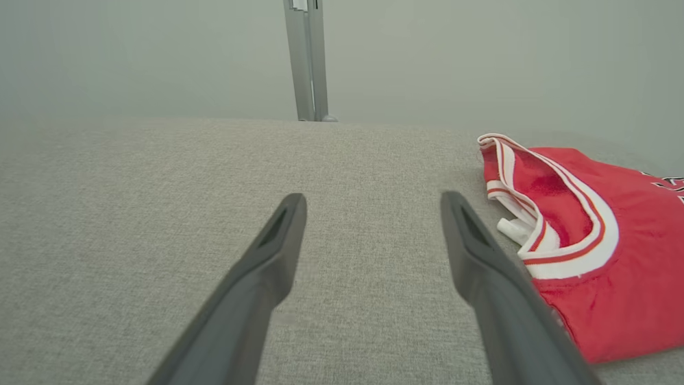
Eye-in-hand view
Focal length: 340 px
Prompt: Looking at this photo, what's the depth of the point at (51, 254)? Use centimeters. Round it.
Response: 25

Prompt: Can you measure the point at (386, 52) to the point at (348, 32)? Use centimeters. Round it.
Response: 8

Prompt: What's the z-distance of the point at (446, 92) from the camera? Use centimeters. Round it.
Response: 66

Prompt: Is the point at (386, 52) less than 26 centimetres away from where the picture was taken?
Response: No

